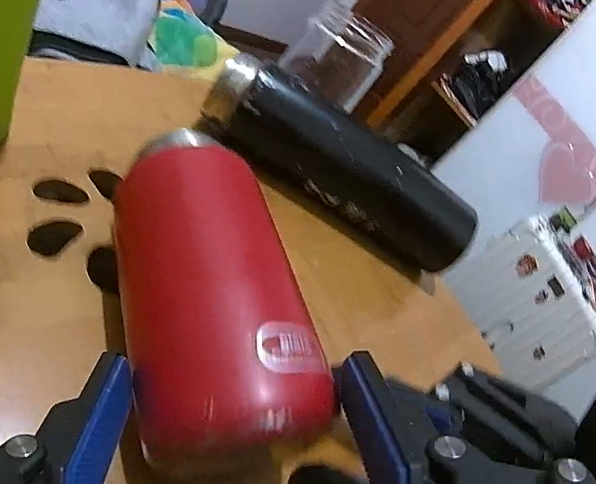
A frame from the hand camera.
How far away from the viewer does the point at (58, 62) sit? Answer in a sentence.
The distance from the camera to the point at (58, 62) is 24.9 cm.
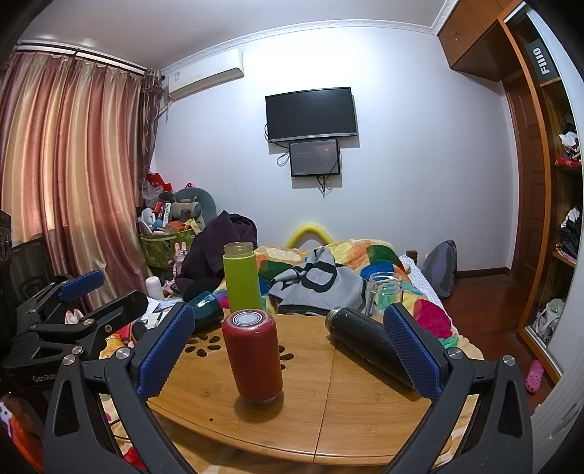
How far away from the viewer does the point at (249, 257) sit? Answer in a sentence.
The distance from the camera to the point at (249, 257) is 39.1 cm.
